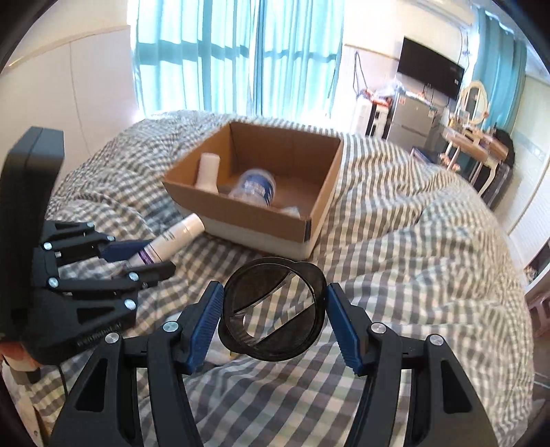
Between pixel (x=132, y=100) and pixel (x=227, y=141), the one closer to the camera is pixel (x=227, y=141).
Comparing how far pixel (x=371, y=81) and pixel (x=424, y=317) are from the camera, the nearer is pixel (x=424, y=317).
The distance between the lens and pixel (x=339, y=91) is 69 in.
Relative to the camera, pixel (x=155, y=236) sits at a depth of 11 in.
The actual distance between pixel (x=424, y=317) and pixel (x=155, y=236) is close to 14 in.
